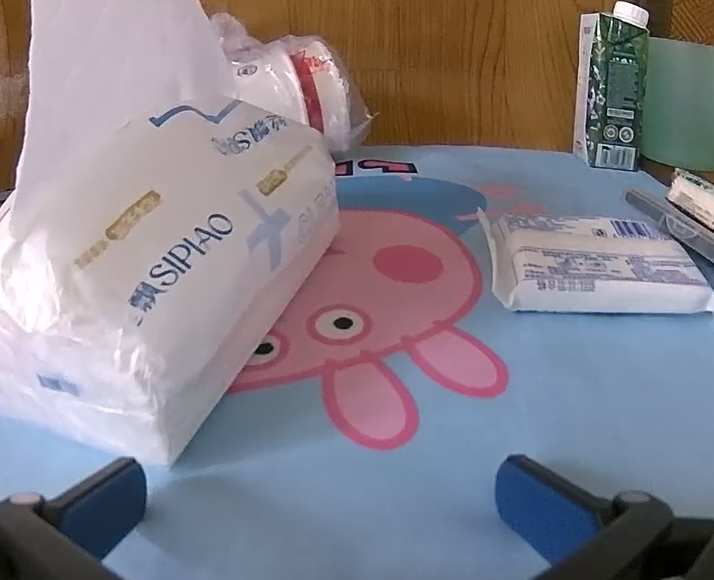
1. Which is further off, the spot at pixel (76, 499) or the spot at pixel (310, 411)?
spot at pixel (310, 411)
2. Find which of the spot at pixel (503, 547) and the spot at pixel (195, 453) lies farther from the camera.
spot at pixel (195, 453)
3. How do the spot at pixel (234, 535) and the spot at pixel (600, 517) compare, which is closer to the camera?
spot at pixel (600, 517)
